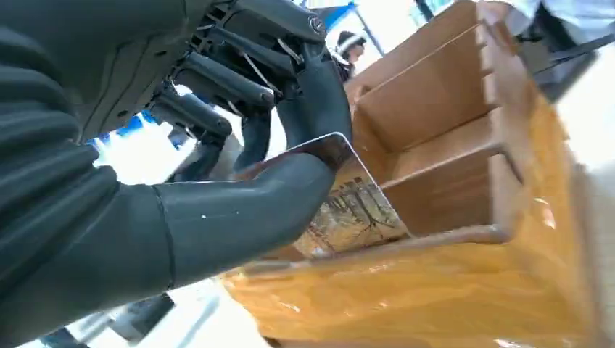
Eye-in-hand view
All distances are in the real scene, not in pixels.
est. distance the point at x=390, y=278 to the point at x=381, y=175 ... 12cm
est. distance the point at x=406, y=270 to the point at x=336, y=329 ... 8cm
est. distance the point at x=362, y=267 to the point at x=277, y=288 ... 7cm
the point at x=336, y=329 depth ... 17cm
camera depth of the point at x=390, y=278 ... 13cm
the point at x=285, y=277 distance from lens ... 17cm
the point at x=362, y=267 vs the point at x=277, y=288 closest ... the point at x=362, y=267
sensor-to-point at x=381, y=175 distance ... 24cm
